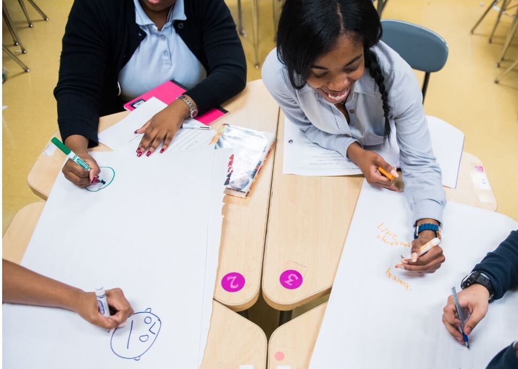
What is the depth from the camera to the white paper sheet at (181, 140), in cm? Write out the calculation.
Opposite edges: (102, 144), (210, 127)
Physical span parallel to the image plane: about 33.3 cm
Span in pixels = sqrt((210 - 102)^2 + (144 - 127)^2) = 109 px
Focal length: about 410 px
Distance = focal length * physical span / span in pixels = 410 * 33.3 / 109 = 125.3 cm
